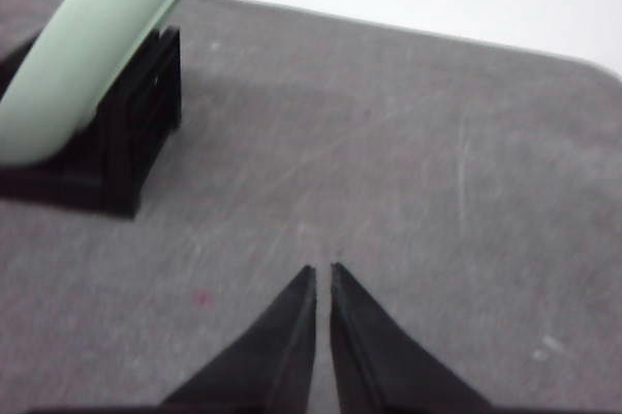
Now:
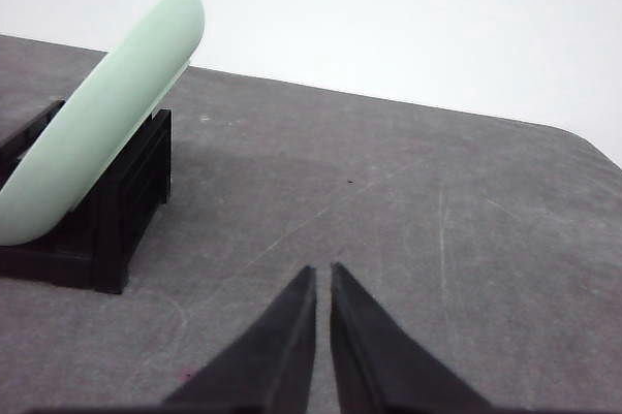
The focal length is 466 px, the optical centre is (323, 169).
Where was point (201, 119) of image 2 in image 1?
[213, 45]
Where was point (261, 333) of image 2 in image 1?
on the gripper
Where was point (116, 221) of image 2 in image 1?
[124, 144]
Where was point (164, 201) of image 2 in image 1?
[176, 127]
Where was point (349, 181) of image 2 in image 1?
[366, 111]
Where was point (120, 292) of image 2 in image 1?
[133, 217]
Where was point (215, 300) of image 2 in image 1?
[229, 228]
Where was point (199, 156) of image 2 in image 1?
[210, 84]
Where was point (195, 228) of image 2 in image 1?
[207, 156]
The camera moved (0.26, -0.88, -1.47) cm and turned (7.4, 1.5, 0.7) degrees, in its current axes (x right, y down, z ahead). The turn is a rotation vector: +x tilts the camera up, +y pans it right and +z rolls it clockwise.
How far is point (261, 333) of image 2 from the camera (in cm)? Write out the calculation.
Same point in image 1: it moves with the camera, so can't triangulate
Depth: about 8.7 cm
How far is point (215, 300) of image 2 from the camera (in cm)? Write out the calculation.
Same point in image 1: (229, 228)
Lens distortion: small
With the camera's turn undone = (229, 228) rotated by (-7.4, -1.5, -0.7) degrees = (215, 292)
Shift in y = 292 - 300 = -8 px, too small to triangulate
Depth: about 30.0 cm
